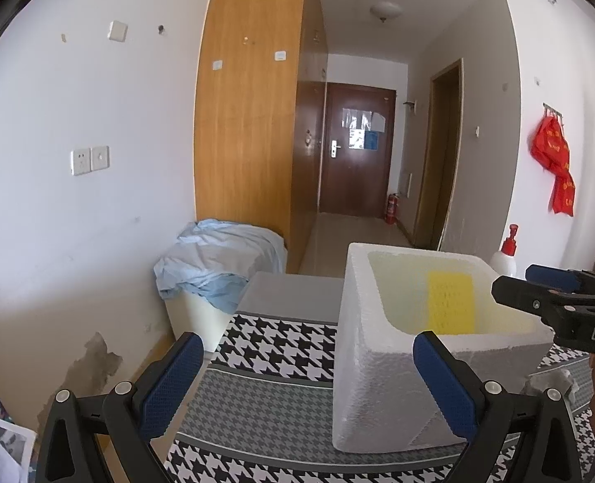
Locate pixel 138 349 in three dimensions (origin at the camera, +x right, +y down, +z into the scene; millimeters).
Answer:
(-759, 491, 954)

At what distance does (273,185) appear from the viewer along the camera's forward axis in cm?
136.5

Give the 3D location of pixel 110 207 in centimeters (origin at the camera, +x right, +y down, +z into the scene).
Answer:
(-72.0, -14.3, 78.3)

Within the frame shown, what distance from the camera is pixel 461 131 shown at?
5.409 ft

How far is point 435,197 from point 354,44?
7.600 feet

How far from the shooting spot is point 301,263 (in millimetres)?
2236

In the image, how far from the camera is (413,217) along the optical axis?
282.7 cm

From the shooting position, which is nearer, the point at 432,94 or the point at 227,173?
the point at 227,173

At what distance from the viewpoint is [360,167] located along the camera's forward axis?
362.6cm

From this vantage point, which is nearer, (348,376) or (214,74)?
(348,376)

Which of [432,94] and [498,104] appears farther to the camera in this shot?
[432,94]

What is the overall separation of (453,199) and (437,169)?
2.522 ft

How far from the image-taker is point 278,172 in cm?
133.5

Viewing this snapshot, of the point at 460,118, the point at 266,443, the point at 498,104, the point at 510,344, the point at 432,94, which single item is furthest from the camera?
the point at 432,94

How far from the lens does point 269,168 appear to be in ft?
4.378

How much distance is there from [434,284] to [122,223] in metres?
1.071

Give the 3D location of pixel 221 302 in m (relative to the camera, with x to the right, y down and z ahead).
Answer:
(-0.331, 0.260, 1.047)

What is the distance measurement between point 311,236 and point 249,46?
7.018 feet

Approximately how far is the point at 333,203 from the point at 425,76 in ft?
7.614

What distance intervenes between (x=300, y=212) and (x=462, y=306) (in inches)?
65.34

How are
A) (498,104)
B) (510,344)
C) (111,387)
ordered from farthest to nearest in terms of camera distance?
(498,104) > (111,387) > (510,344)

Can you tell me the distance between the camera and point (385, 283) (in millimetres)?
278

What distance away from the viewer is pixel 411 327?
290 millimetres
